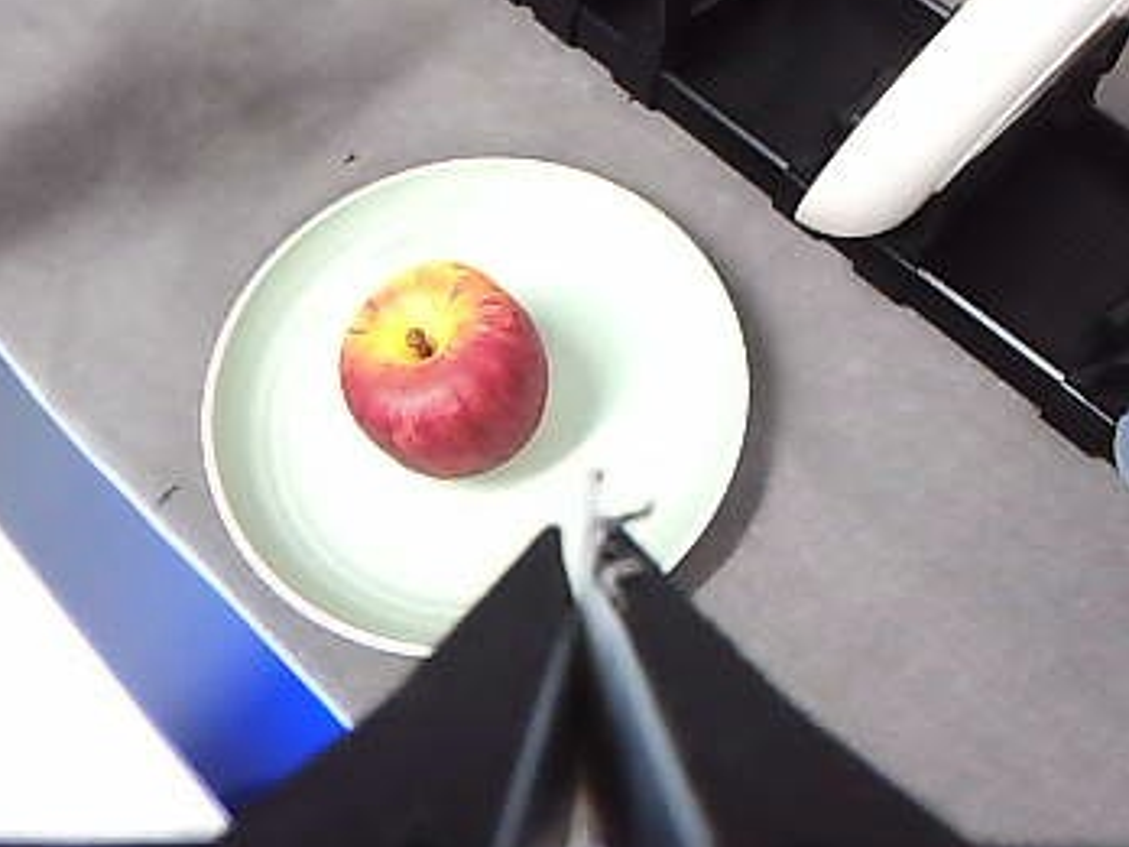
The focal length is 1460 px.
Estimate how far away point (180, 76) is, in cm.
64.5
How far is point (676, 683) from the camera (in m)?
0.098
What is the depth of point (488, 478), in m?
0.532
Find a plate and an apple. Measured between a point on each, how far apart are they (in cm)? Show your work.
Plate: pixel (377, 546), depth: about 51.9 cm
Apple: pixel (442, 365), depth: about 49.1 cm
Gap in the image plane: about 7.1 cm
Depth gap = 51.9 - 49.1 = 2.8 cm
Total distance = sqrt(gap in the image plane^2 + depth gap^2) = sqrt(7.1^2 + 2.8^2) = 7.6 cm
